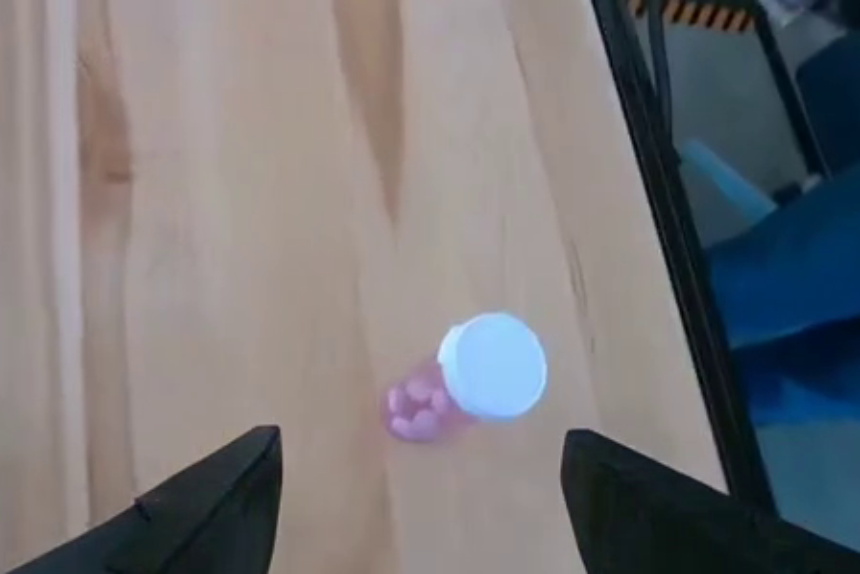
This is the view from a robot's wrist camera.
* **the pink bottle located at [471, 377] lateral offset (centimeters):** right: 1.2
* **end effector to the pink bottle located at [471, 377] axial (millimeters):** 42
